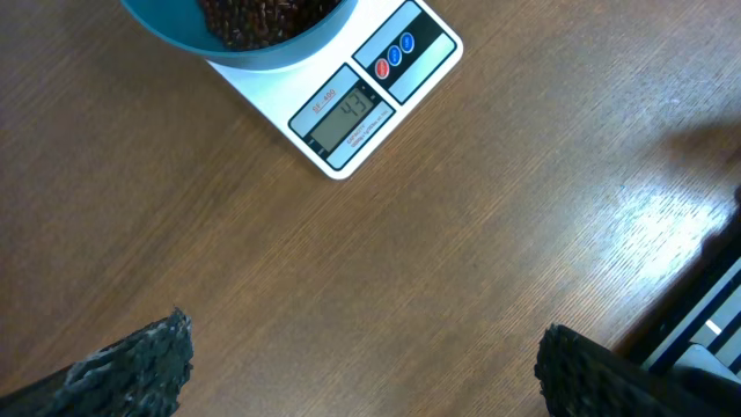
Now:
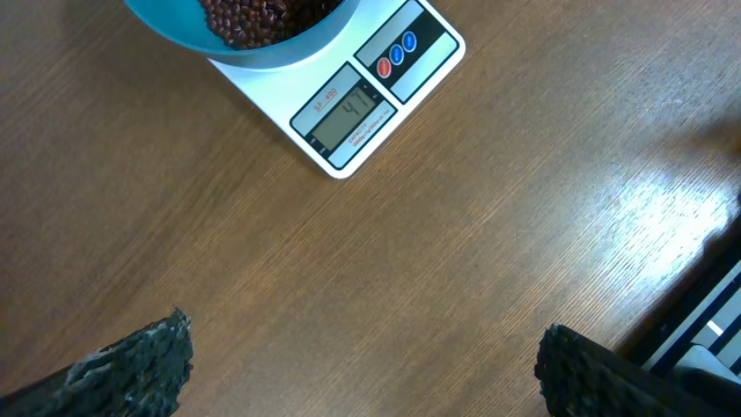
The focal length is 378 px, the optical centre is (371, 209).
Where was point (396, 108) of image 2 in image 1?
[394, 109]
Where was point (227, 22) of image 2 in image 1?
[225, 24]
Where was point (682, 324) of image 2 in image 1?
[681, 324]
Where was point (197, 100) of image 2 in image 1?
[196, 101]
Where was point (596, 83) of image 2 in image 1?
[594, 84]
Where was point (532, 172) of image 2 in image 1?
[530, 172]
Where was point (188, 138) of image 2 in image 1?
[187, 139]
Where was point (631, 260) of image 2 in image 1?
[630, 259]
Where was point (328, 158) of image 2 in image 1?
[326, 159]
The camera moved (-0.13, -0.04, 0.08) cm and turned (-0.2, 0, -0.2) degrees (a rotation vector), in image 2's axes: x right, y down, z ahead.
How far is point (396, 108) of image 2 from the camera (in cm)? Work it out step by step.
Same point in image 1: (394, 109)
Lens distortion: small
With the camera's turn undone = (394, 109) rotated by (0.2, 0, 0.2) degrees = (394, 108)
Shift in x = 394 - 396 = -2 px, too small to triangulate
Depth ≈ 29.8 cm
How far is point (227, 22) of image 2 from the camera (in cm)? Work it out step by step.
Same point in image 1: (225, 24)
Lens distortion: small
With the camera's turn undone = (225, 24) rotated by (0.2, 0, 0.2) degrees = (225, 22)
Shift in x = 225 - 227 = -2 px, too small to triangulate
Depth ≈ 27.7 cm
